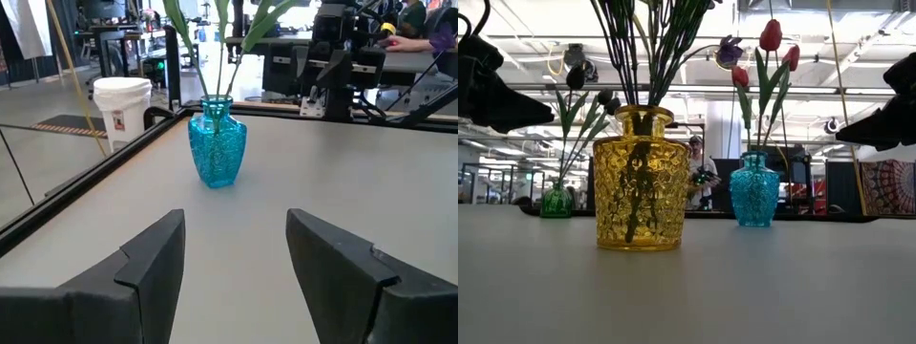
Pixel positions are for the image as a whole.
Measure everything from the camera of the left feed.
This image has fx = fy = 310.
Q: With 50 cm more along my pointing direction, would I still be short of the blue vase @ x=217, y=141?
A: no
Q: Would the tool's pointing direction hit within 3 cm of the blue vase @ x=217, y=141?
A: no
